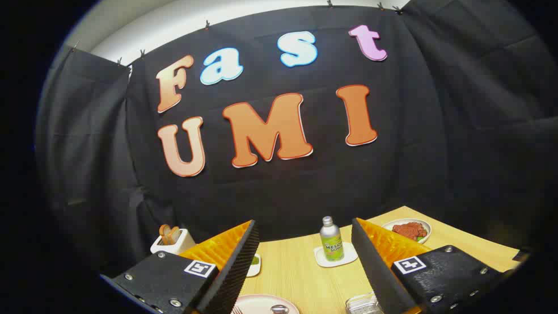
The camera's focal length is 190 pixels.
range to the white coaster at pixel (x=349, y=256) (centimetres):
48.2
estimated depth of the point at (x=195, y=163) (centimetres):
81.9
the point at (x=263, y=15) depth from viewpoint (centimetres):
69.6
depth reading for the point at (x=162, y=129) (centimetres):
82.1
